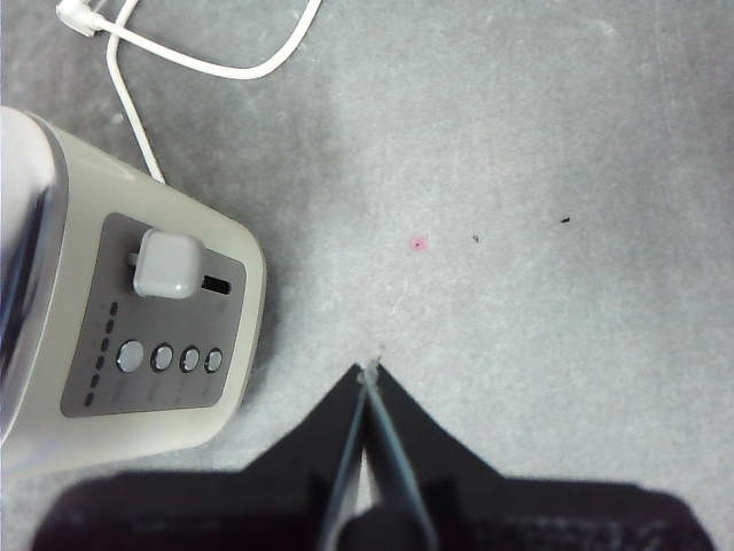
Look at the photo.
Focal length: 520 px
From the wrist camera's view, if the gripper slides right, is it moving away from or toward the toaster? away from
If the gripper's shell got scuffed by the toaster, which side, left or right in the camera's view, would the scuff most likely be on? left
